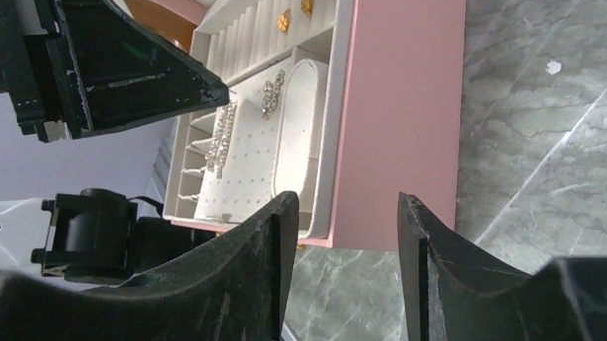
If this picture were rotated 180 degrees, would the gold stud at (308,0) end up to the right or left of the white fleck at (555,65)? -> Right.
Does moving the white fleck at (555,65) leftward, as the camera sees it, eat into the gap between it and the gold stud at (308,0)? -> Yes.
